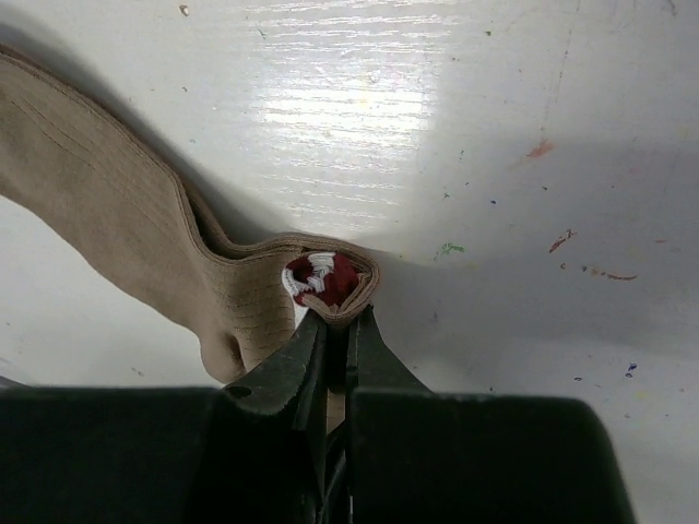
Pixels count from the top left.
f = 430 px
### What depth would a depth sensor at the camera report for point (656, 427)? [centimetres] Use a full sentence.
From where the picture was taken, point (656, 427) is about 14.3 cm away.

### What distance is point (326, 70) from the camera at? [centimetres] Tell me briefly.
The camera depth at point (326, 70) is 11.4 cm.

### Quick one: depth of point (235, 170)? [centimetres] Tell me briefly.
Point (235, 170) lies at roughly 14.5 cm from the camera.

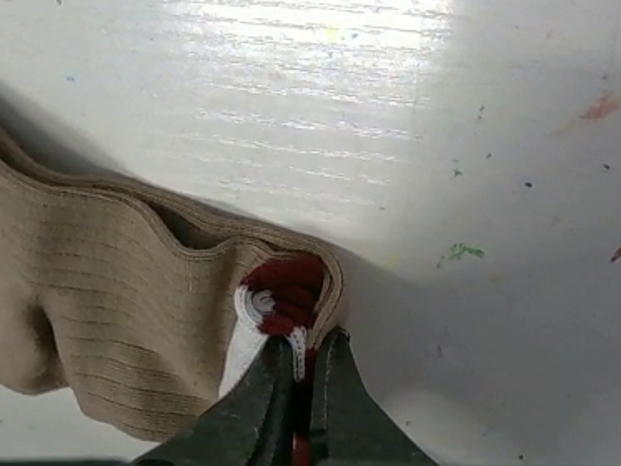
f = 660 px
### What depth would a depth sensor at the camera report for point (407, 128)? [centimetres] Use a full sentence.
From where the picture was taken, point (407, 128) is about 12.1 cm away.

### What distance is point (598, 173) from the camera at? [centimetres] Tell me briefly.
The camera depth at point (598, 173) is 11.1 cm.

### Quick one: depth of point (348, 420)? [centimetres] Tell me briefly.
Point (348, 420) lies at roughly 9.1 cm from the camera.

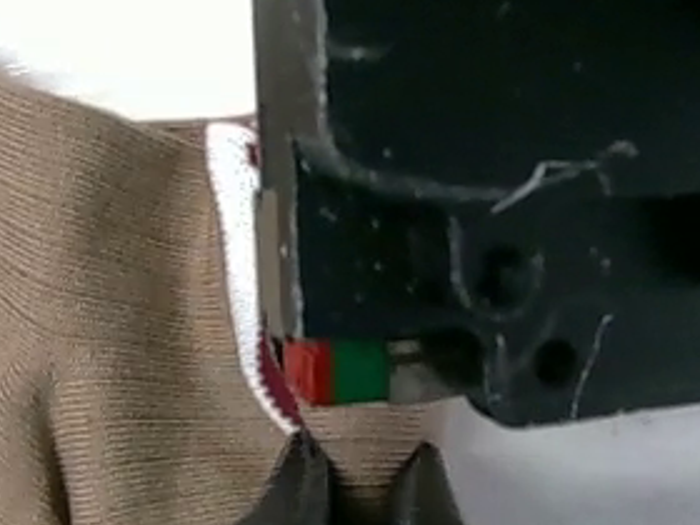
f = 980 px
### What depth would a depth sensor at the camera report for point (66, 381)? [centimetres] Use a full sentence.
From where the picture was taken, point (66, 381) is about 15.9 cm away.

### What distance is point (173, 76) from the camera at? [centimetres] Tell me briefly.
The camera depth at point (173, 76) is 17.3 cm.

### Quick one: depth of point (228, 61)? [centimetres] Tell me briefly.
Point (228, 61) lies at roughly 17.2 cm from the camera.

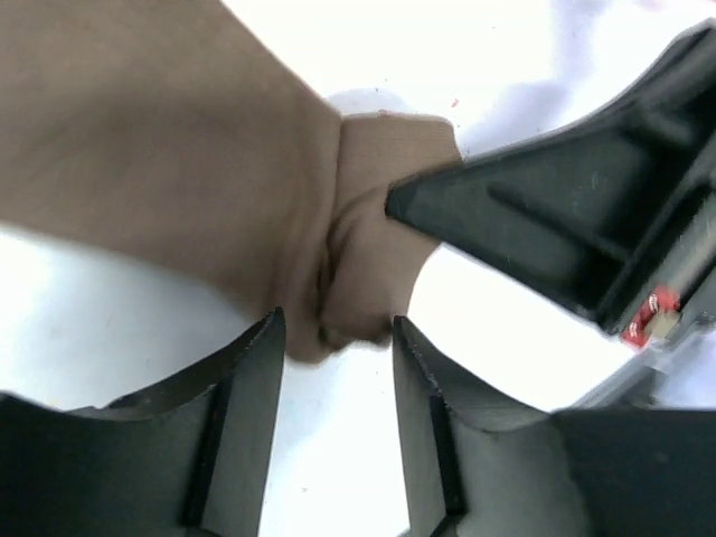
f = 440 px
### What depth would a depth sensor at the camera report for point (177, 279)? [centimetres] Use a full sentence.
From where the picture was taken, point (177, 279) is about 14.6 cm away.

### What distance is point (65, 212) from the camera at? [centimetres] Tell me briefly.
The camera depth at point (65, 212) is 12.2 cm.

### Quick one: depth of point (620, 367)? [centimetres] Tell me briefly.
Point (620, 367) lies at roughly 43.7 cm from the camera.

